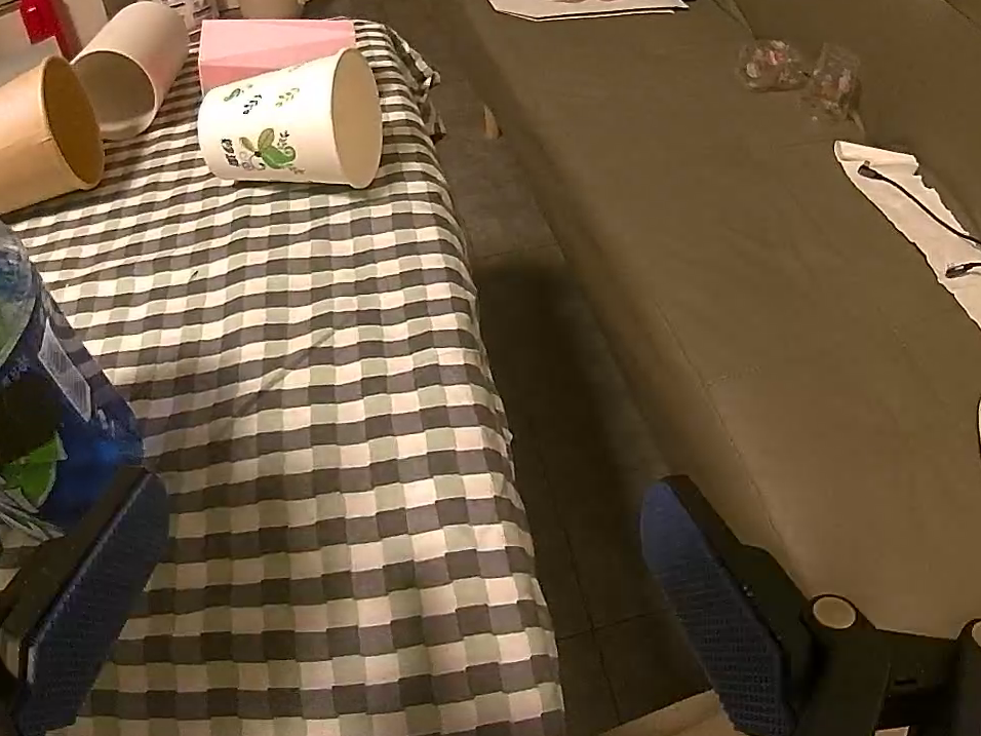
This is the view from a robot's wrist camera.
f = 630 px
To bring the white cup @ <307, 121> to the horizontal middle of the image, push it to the right.
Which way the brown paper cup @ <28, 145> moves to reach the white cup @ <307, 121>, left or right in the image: right.
